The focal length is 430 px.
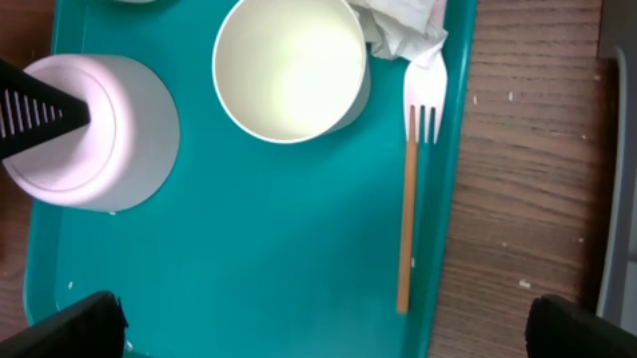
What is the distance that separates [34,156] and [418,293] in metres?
0.26

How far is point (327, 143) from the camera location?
284mm

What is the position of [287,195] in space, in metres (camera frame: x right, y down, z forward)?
(-0.020, 0.011, 0.293)

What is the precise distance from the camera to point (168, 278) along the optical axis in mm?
320

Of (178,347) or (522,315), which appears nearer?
(522,315)

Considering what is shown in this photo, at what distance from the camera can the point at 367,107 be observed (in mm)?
276

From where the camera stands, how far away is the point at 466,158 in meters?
0.27

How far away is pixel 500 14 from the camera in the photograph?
25.6cm

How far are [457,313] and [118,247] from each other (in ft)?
0.81

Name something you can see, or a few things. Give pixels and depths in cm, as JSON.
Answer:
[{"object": "white cup", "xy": [290, 60], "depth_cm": 26.0}, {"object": "yellow-handled fork", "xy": [407, 227], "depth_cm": 27.1}]

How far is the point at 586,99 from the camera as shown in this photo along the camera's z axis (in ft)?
0.80

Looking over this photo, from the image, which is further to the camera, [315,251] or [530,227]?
[315,251]

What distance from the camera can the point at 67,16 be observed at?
0.32 meters

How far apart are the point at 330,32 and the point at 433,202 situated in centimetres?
11.8

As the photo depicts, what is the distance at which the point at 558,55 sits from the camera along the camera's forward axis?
248 millimetres

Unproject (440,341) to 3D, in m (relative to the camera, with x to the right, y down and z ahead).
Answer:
(0.076, 0.101, 0.274)

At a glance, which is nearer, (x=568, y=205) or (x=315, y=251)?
(x=568, y=205)

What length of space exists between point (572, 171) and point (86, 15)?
0.36 meters
